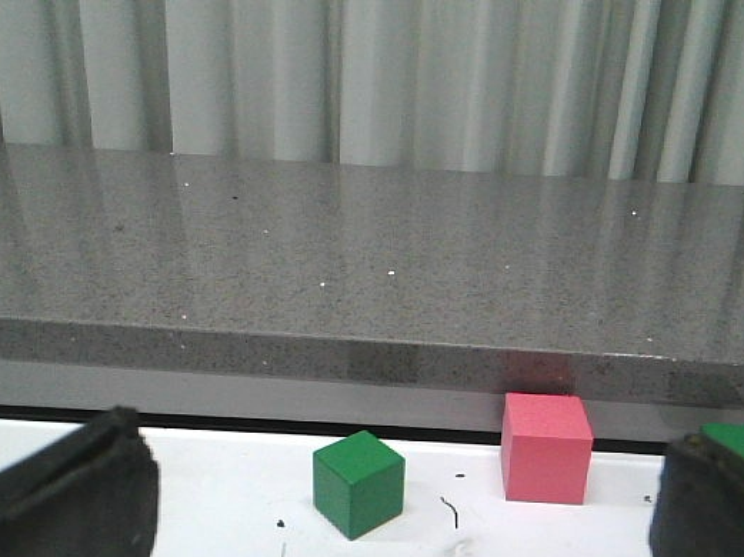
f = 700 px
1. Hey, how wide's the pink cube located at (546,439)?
66 mm
